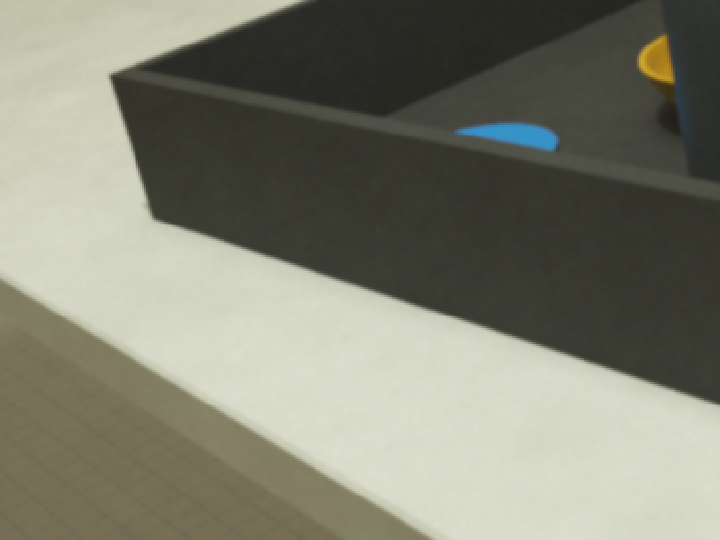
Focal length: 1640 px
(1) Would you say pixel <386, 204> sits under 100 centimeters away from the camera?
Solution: yes
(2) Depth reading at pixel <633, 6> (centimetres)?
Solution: Pixel <633, 6> sits 95.9 centimeters from the camera.
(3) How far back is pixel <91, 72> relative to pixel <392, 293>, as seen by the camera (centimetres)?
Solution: Along the optical axis, pixel <91, 72> is offset behind pixel <392, 293> by 46.3 centimeters.
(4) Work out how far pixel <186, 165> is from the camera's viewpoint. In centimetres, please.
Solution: In camera coordinates, pixel <186, 165> has a depth of 76.0 centimeters.
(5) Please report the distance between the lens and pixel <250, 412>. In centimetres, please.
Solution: Measured from the camera, pixel <250, 412> is 59.8 centimeters away.
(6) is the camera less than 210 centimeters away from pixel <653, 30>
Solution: yes
